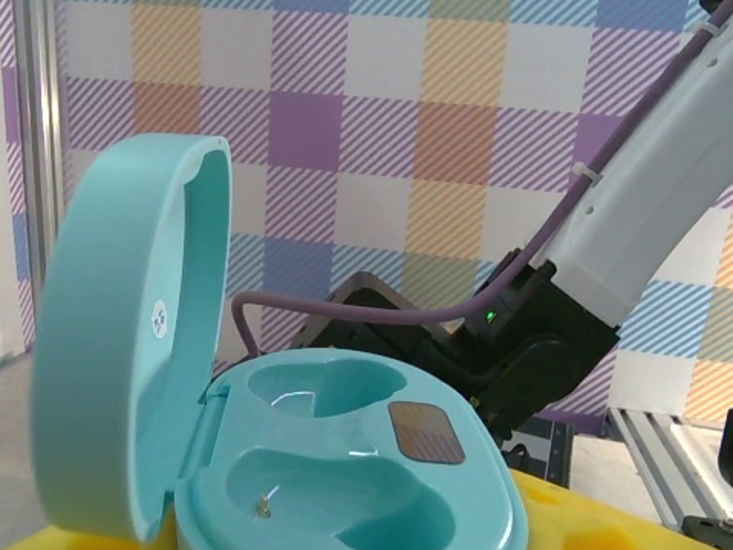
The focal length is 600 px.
<question>is the camera less than 10 cm away from the spot at pixel (623, 256)
(1) Yes (2) No</question>
<answer>(2) No</answer>
<question>Is it the case that the charging case at (340, 510) is closer to the camera than the spot at pixel (458, 155)?
(1) No (2) Yes</question>
<answer>(2) Yes</answer>
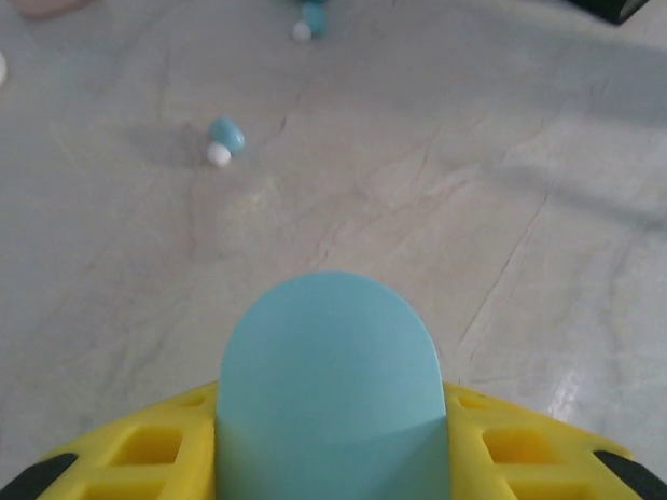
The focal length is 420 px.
<question>is the camera less than 10 cm away from the spot at pixel (578, 36)
(1) No (2) Yes</question>
<answer>(1) No</answer>
<question>Is it the case that the rounded teal case at (328, 388) is closer to the camera than the spot at pixel (536, 391)?
(1) No (2) Yes</question>
<answer>(2) Yes</answer>
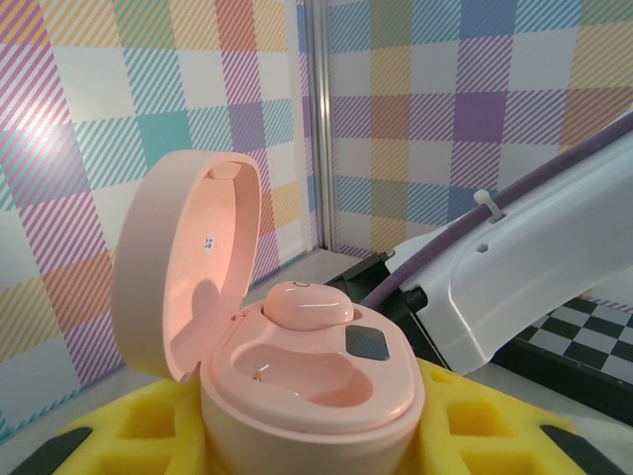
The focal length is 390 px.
<question>is the camera less than 67 cm away from the spot at pixel (347, 183)
(1) Yes (2) No</question>
<answer>(2) No</answer>
<question>Is it the case that the spot at pixel (514, 142) is closer to the camera than the spot at pixel (300, 387)?
(1) Yes (2) No</question>
<answer>(2) No</answer>
